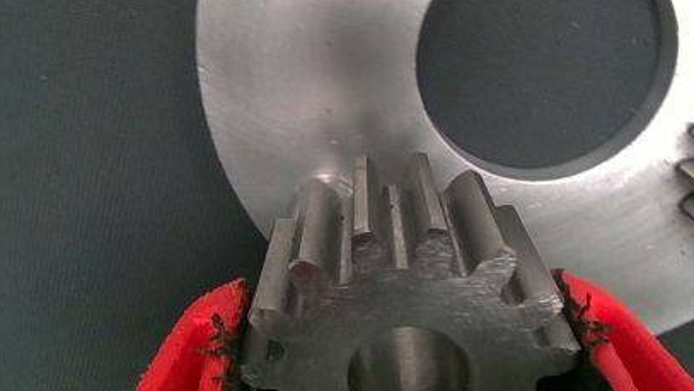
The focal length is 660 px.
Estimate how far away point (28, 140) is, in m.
0.135
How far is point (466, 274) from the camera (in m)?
0.076
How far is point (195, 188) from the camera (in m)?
0.137
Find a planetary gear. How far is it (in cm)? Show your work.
Position in the image: (408, 321)
Edges: (256, 291), (553, 375)
Apparent span = √((553 − 256)² + (375 − 291)²) = 309 px
Actual span ≈ 3.8 cm
Depth = focal length × actual span ÷ apparent span = 660 × 3.8 ÷ 309 = 8.1 cm
